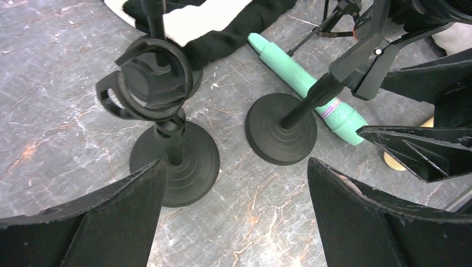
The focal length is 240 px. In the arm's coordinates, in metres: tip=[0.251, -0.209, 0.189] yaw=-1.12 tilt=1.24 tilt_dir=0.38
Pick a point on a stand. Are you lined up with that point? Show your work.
Stand: pixel (176, 141)
Where the gripper would land if it went straight down: (211, 194)
Error right in the image ≈ -0.040 m
Error up in the image ≈ 0.024 m
Image right, in the arm's axes = (cos(yaw), sin(yaw)) = (cos(-1.12), sin(-1.12)) = (0.436, -0.900)
Image up, in the arm's axes = (-sin(yaw), cos(yaw)) = (0.900, 0.436)
Move = error right × image right + error up × image up = -0.040 × (0.436, -0.900) + 0.024 × (0.900, 0.436) = (0.004, 0.046) m
Goal = tip + move = (0.251, -0.209) + (0.004, 0.046) = (0.255, -0.163) m
Length of the move = √(0.004² + 0.046²) = 0.046 m
Lined up (within 0.02 m)? 0.046 ≥ 0.02, so no
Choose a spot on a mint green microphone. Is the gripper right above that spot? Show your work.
Mint green microphone: pixel (344, 120)
Where the gripper would land if it went straight down: (211, 194)
Error right in the image ≈ 0.183 m
Error up in the image ≈ 0.100 m
Image right, in the arm's axes = (cos(yaw), sin(yaw)) = (cos(-1.12), sin(-1.12)) = (0.436, -0.900)
Image up, in the arm's axes = (-sin(yaw), cos(yaw)) = (0.900, 0.436)
Move = error right × image right + error up × image up = 0.183 × (0.436, -0.900) + 0.100 × (0.900, 0.436) = (0.170, -0.121) m
Goal = tip + move = (0.251, -0.209) + (0.170, -0.121) = (0.421, -0.330) m
Length of the move = √(0.170² + (-0.121)²) = 0.209 m
Lined up (within 0.02 m)? 0.209 ≥ 0.02, so no
